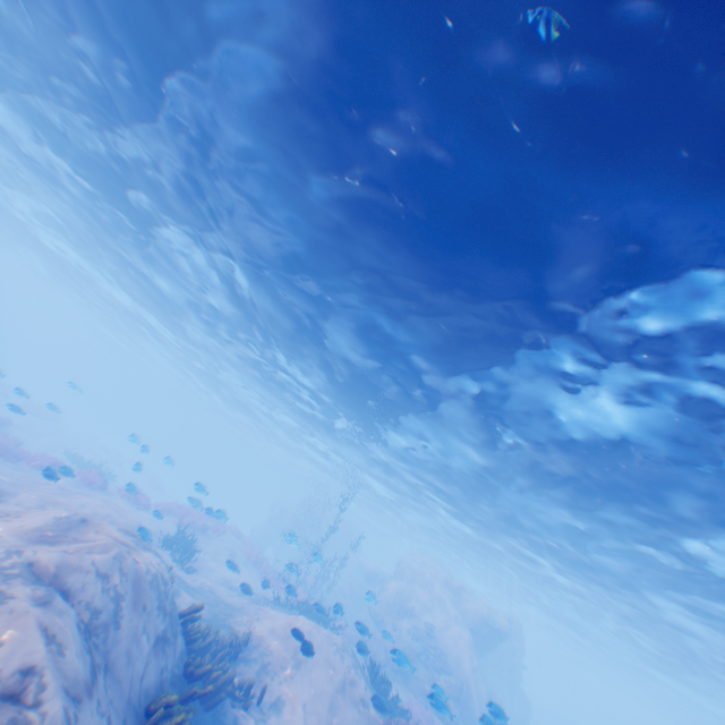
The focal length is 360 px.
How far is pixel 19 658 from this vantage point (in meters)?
3.78

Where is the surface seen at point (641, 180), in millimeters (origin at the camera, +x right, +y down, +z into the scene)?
(4631, -3015, 6012)

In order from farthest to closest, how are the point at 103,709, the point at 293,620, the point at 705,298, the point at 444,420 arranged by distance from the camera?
the point at 444,420, the point at 293,620, the point at 705,298, the point at 103,709

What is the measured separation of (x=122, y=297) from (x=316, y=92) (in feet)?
110

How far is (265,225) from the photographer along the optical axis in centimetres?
1277

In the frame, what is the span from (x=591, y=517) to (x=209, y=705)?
52.7 ft

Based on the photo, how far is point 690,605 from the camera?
58.7 feet

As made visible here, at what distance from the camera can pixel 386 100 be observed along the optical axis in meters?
7.24

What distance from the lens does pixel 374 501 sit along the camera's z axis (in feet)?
148

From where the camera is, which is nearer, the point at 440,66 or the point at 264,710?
the point at 440,66

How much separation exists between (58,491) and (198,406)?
62.7 meters

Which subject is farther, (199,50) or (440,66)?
(199,50)

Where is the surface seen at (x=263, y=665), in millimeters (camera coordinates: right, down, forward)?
(-3102, 9483, 11344)

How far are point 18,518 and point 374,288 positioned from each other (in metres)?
10.6

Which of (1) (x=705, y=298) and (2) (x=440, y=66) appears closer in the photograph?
(2) (x=440, y=66)

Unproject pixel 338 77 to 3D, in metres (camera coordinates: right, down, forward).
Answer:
(-0.50, -5.83, 7.42)

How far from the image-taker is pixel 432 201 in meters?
8.43

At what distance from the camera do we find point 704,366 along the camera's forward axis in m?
7.92

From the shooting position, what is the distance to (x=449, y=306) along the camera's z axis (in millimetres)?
10844

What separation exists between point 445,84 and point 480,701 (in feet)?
99.9

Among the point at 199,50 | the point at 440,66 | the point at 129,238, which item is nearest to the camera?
the point at 440,66

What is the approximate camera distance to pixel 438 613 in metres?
26.9

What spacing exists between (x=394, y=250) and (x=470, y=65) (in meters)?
4.69
